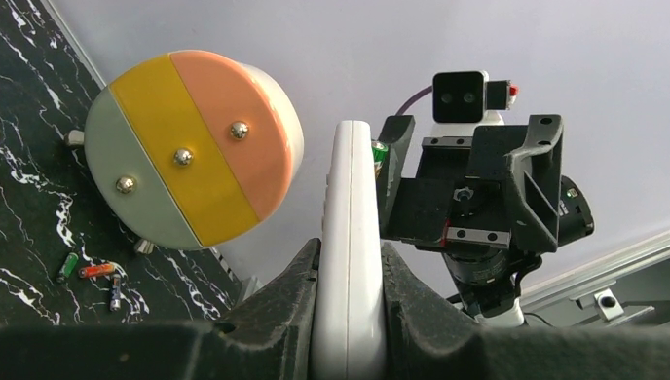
Check if the spot at (521,226) is closer to camera than the spot at (495,83). True or false?
true
How far off is the spot at (213,357) from whoever took this picture? Use a full sentence.
The spot at (213,357) has a depth from the camera of 41mm.
The spot at (599,260) vs the spot at (661,102): is the first one nearer the camera? True or false?
false
How far does the camera sit from the spot at (57,158)? Use a full sentence.
From the lens, the spot at (57,158) is about 509mm away.
the camera and the spot at (559,13) less than 1500mm apart? True or false?
true
